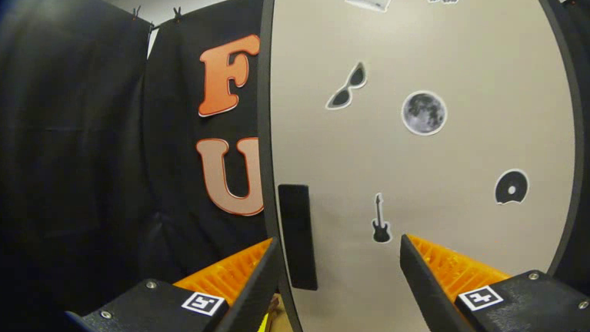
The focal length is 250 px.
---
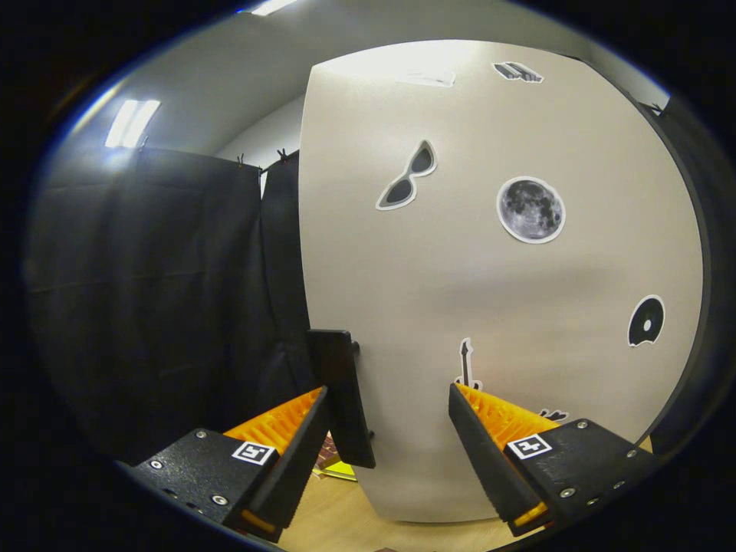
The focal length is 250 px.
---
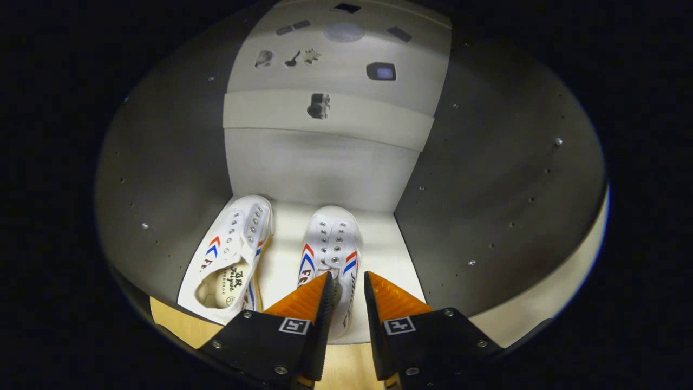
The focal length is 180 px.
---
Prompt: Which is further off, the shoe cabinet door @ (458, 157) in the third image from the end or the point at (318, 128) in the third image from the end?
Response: The point at (318, 128) in the third image from the end is the more distant one.

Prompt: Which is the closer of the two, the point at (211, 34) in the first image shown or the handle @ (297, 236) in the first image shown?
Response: Looks like the handle @ (297, 236) in the first image shown.

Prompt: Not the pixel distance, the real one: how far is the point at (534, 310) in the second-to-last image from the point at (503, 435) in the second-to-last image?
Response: That's roughly 8.2 cm.

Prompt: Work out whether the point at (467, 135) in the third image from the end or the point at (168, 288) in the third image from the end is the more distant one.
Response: The farther one is the point at (467, 135) in the third image from the end.

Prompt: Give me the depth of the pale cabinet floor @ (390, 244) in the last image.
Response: The pale cabinet floor @ (390, 244) in the last image sits about 29.6 cm away.

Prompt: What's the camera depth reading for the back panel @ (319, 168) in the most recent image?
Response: It's 29.0 cm away.

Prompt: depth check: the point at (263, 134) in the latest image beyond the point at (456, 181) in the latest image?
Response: yes

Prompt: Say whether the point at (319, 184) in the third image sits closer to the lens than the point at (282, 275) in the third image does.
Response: no

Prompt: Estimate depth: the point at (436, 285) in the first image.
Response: 8.4 cm, roughly.

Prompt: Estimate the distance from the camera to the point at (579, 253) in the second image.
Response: Estimated at 10.8 cm.

